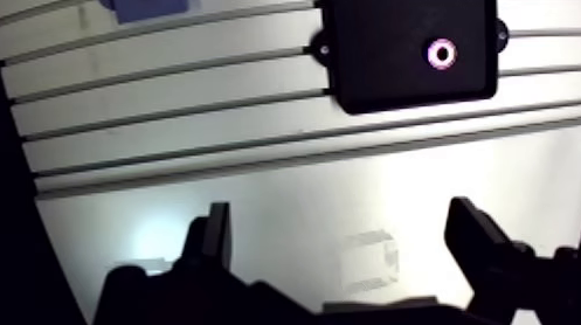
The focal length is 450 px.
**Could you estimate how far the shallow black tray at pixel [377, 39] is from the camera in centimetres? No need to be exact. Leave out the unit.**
48

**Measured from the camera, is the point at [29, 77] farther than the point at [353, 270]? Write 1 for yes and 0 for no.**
0

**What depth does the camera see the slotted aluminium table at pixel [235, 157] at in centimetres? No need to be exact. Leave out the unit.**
53

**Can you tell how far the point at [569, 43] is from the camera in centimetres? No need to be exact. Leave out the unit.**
50

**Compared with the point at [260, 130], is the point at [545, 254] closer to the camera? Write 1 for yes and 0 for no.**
0

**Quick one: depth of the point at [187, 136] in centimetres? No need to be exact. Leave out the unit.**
51

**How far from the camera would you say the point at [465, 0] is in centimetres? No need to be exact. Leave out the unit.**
47

